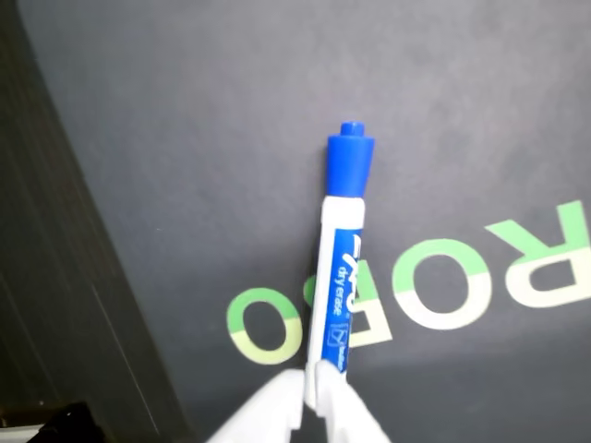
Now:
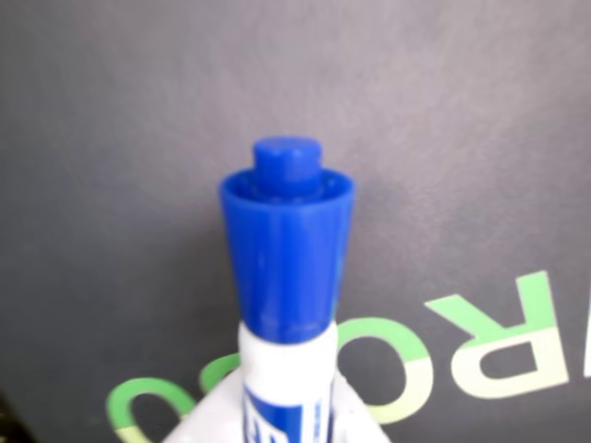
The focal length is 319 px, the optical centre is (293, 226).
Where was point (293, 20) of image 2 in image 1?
[398, 21]
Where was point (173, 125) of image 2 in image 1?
[307, 94]
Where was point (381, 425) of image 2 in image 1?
[448, 331]
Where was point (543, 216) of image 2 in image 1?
[576, 157]
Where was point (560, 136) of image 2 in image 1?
[586, 98]
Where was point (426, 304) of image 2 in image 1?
[486, 227]
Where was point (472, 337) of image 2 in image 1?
[522, 255]
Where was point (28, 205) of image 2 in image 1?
[195, 153]
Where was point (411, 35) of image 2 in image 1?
[479, 29]
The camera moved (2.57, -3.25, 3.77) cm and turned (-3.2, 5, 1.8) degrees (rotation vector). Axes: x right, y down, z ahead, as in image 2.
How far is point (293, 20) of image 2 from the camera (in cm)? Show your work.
In image 1: (398, 21)
Lens distortion: small
With the camera's turn undone = (398, 21) rotated by (3.2, -5, -1.8) degrees = (365, -3)
Disparity in x = 365 - 293 = 72 px
Pixels from centre = 365 - 293 = 72 px
Depth = (focal length · move right - pixels from centre · move ahead) / disparity = (319 · 2.57 - 72 · 3.77) / 72 = (819.83 - 271.44) / 72 = 548.39 / 72 = 7.6 cm
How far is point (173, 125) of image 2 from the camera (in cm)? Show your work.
In image 1: (307, 94)
Lens distortion: small
With the camera's turn undone = (307, 94) rotated by (3.2, -5, -1.8) degrees = (275, 73)
Disparity in x = 275 - 173 = 102 px
Pixels from centre = 275 - 293 = -18 px
Depth = (focal length · move right - pixels from centre · move ahead) / disparity = (319 · 2.57 - (-18) · 3.77) / 102 = (819.83 - (-67.86)) / 102 = 887.69 / 102 = 8.7 cm
